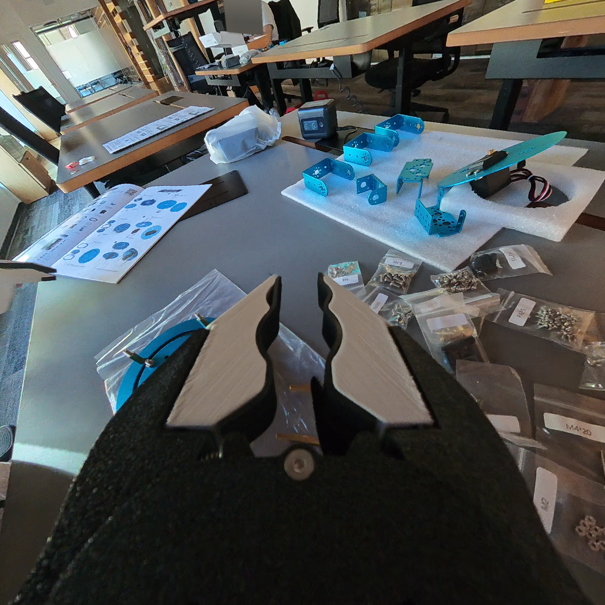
1. How far off is the surface at (463, 101) from whoever took this picture?
A. 229 cm
B. 67 cm
C. 124 cm
A. 229 cm
2. How far off is the surface at (127, 104) from whoever took this picture?
A. 189 cm
B. 93 cm
A. 189 cm
3. How far off is the surface at (41, 386) from whoever took this picture?
A. 14 cm
B. 29 cm
B. 29 cm
4. How far off is the surface at (399, 310) from whoever took this picture?
A. 24 cm
B. 47 cm
A. 24 cm
5. How far off is the surface at (595, 259) from whoever took this picture?
A. 39 cm
B. 23 cm
C. 66 cm
B. 23 cm
